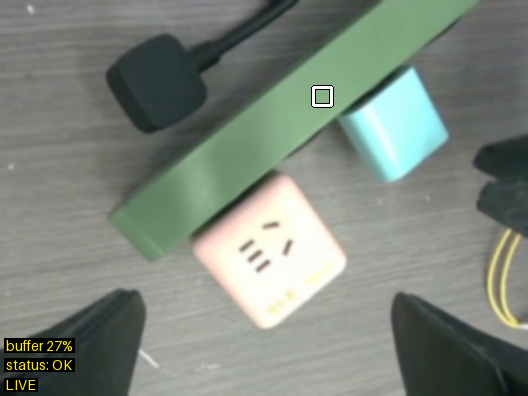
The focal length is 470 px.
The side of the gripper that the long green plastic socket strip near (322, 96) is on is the right.
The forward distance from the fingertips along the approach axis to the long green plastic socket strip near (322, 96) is 10 cm.
